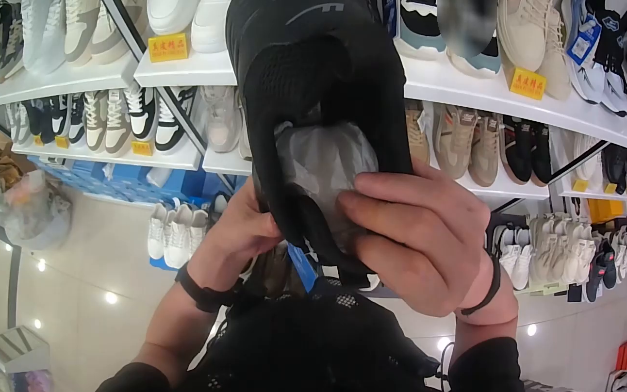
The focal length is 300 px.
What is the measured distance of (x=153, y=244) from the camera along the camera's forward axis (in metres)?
1.155

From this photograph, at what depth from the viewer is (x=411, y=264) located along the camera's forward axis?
0.131 m

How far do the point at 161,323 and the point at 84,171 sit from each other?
3.602 ft

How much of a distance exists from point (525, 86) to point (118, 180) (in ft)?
4.508

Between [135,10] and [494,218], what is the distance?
1327mm

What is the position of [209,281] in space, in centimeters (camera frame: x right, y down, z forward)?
(-11.8, 10.0, 31.9)

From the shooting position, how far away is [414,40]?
36.7 centimetres

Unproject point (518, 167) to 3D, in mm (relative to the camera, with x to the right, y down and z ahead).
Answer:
(607, -73, 729)

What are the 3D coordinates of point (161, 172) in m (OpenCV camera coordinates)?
(-0.590, -0.082, 1.046)

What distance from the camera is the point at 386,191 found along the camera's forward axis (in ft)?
0.490

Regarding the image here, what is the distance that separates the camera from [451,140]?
0.722 m

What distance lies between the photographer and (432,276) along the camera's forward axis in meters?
0.134

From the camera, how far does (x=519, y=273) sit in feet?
2.923

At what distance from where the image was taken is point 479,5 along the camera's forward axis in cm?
36.6

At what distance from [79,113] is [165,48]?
69.7 centimetres

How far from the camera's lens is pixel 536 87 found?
37.7 centimetres
